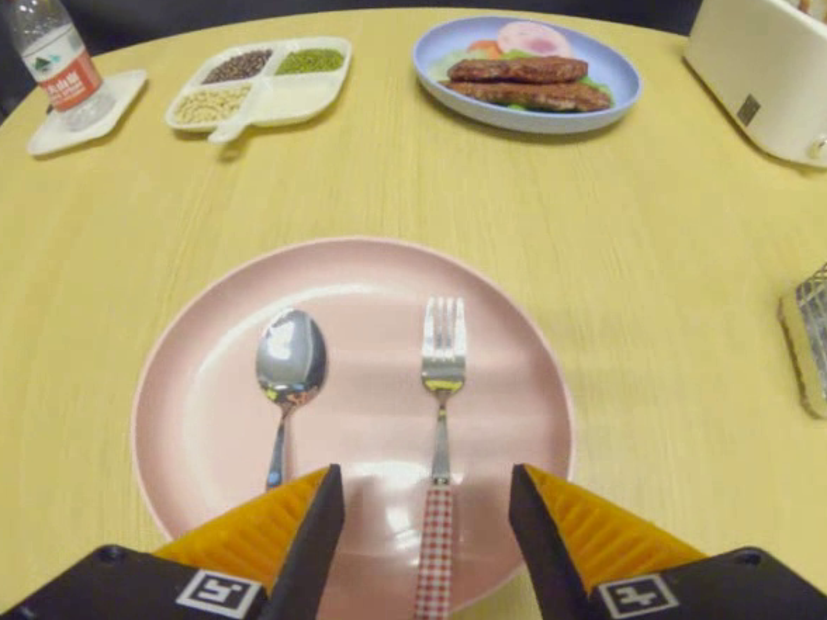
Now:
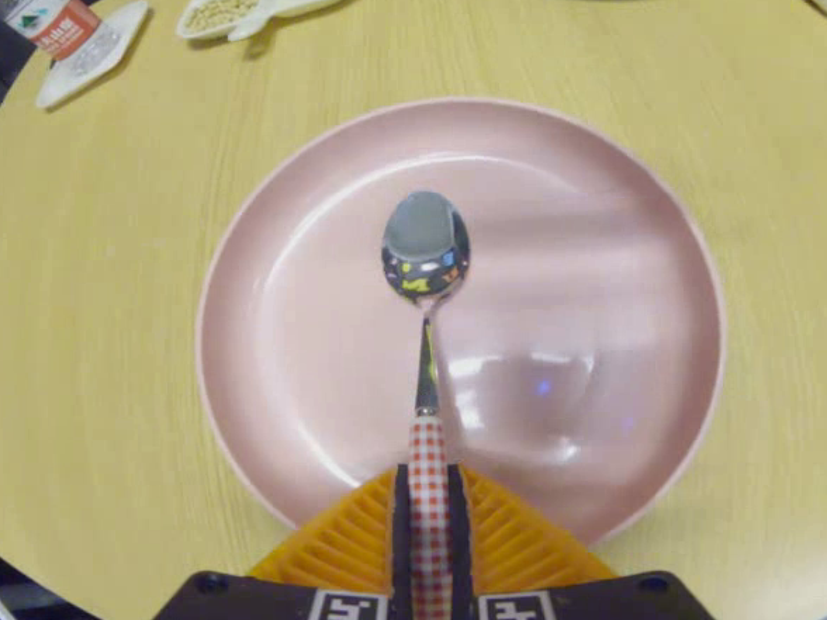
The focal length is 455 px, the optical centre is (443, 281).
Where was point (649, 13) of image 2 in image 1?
[579, 158]
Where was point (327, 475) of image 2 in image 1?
hidden
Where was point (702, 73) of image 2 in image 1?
[615, 221]
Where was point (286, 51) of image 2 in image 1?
[255, 161]
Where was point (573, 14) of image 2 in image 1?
[508, 159]
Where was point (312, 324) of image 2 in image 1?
[234, 411]
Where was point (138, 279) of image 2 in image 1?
[91, 342]
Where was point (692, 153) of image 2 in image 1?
[588, 297]
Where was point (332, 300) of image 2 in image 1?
[253, 394]
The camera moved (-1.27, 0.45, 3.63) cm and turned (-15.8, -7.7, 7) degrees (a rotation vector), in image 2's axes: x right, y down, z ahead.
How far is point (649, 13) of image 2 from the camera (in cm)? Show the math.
Same point in image 1: (579, 158)
Lens distortion: too large to triangulate
Estimated depth ≈ 22.1 cm
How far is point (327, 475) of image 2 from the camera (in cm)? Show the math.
Same point in image 1: hidden, so can't triangulate
Estimated depth ≈ 16.3 cm
